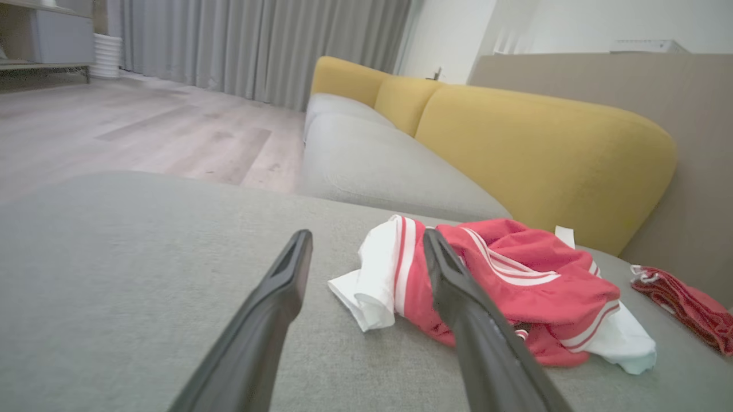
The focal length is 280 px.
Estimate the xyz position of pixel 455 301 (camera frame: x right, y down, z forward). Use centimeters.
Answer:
(2.5, 2.3, 7.8)

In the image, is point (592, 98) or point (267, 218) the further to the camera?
point (592, 98)

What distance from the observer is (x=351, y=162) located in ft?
2.438

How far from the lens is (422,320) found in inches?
8.85

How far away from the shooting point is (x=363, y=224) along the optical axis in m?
0.391

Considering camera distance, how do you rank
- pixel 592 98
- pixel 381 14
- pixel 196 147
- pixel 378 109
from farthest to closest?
pixel 381 14
pixel 378 109
pixel 196 147
pixel 592 98

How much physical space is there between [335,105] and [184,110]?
1.242m

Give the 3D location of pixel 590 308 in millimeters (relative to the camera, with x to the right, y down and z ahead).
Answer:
(203, 81, 245)

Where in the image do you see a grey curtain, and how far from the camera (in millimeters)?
(257, 46), 3136 millimeters

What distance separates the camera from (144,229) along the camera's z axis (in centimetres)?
26.9

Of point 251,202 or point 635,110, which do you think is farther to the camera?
point 635,110

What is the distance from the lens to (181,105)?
222.9cm

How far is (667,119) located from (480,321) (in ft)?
3.653

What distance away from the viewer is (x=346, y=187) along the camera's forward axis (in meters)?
0.633

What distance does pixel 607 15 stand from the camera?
1169mm

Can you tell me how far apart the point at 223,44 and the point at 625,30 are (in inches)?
138.87

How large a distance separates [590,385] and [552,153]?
2.254ft

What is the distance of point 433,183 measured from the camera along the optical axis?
2.459 ft
